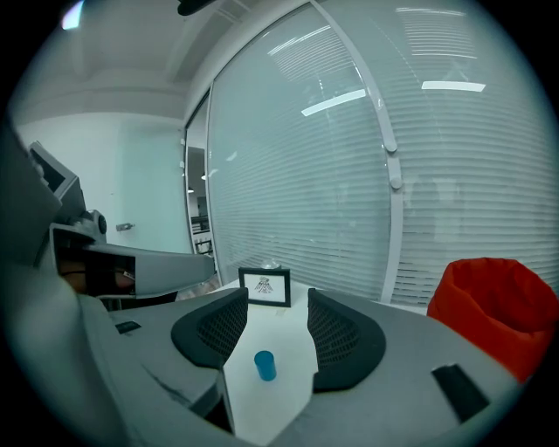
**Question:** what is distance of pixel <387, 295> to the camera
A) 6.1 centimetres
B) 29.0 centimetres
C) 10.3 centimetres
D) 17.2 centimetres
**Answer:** B) 29.0 centimetres

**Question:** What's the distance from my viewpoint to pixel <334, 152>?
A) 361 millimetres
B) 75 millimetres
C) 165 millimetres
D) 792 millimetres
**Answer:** A) 361 millimetres

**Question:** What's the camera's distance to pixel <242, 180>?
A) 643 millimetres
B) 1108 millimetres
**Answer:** A) 643 millimetres

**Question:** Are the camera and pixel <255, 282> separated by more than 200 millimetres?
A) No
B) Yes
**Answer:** B) Yes

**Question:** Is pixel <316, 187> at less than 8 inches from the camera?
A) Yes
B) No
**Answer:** B) No

